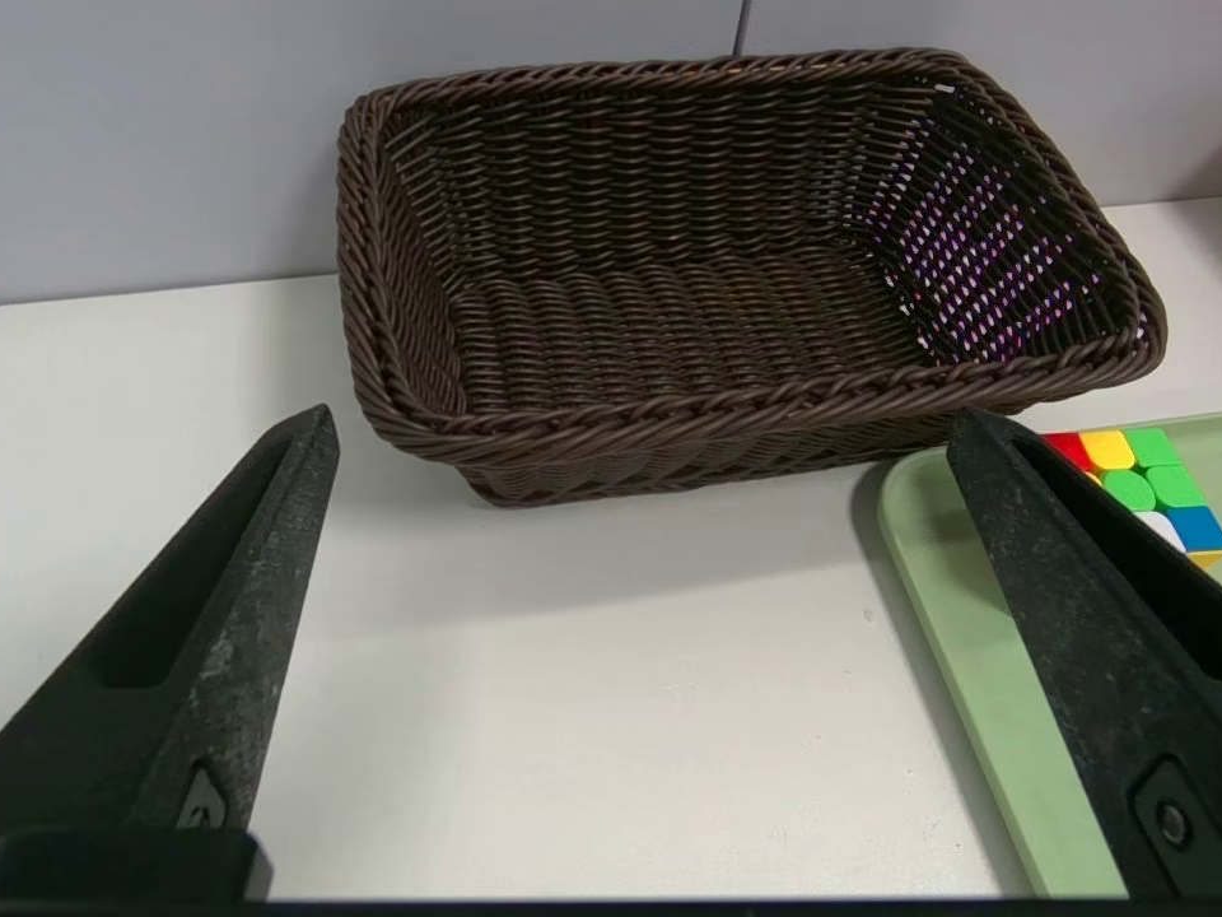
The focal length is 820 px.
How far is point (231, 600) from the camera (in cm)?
8.1
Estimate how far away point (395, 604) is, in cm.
33.5
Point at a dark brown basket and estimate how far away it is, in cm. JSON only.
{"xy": [653, 293], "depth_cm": 42.3}
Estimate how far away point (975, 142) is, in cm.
37.5
